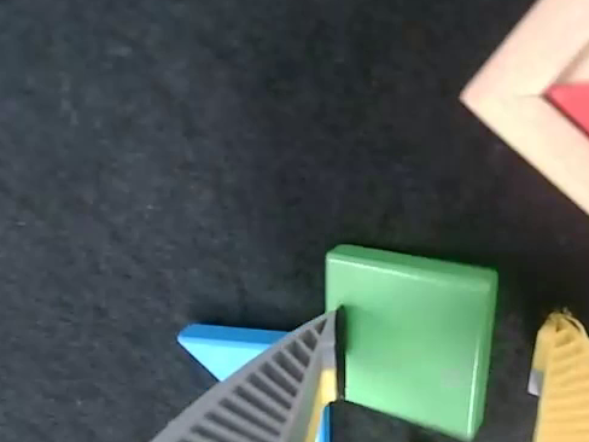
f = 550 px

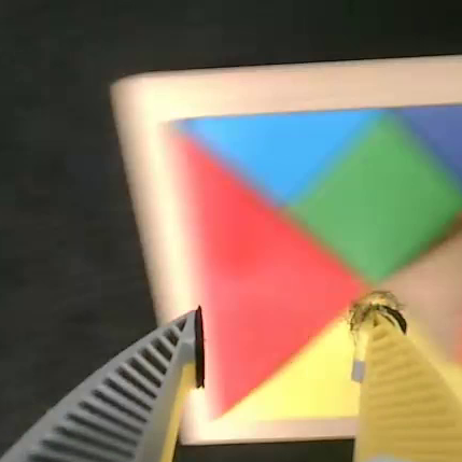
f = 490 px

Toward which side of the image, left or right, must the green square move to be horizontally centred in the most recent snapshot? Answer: Left
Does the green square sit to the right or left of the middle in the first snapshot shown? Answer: Right
